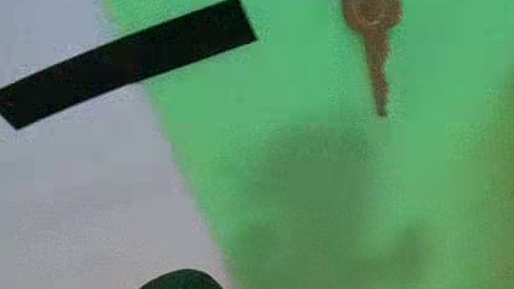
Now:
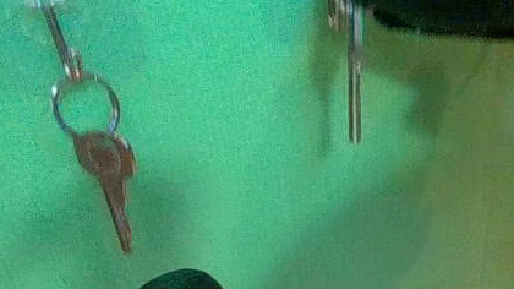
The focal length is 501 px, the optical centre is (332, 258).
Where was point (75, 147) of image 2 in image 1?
[341, 2]
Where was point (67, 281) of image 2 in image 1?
[329, 145]
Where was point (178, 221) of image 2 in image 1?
[431, 78]
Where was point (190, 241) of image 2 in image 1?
[441, 102]
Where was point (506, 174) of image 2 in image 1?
out of view
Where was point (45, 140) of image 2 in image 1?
out of view
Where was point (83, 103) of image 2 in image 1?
out of view
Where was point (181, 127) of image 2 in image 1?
out of view
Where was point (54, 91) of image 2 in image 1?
out of view
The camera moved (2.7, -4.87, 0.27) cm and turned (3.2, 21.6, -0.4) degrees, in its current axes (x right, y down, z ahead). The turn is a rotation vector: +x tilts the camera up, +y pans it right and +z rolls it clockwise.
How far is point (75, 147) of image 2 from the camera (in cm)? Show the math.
In image 1: (341, 2)
Lens distortion: small
Corrected for the turn = (341, 2) rotated by (-3.2, -21.6, 0.4) degrees = (148, 21)
Parallax in y = 21 - 147 = -126 px
Pixels from centre = 21 - 258 = -237 px
Depth = (focal length * move down - pixels from centre * move ahead) / parallax = (501 * (-4.87) - (-237) * 0.27) / (-126) = (-2439.87 - (-63.99)) / (-126) = -2375.88 / (-126) = 18.9 cm
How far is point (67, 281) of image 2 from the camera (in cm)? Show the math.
In image 1: (329, 145)
Lens distortion: small
Corrected for the turn = (329, 145) rotated by (-3.2, -21.6, 0.4) degrees = (132, 166)
Parallax in y = 166 - 281 = -115 px
Pixels from centre = 166 - 258 = -92 px
Depth = (focal length * move down - pixels from centre * move ahead) / parallax = (501 * (-4.87) - (-92) * 0.27) / (-115) = (-2439.87 - (-24.84)) / (-115) = -2415.03 / (-115) = 21.0 cm
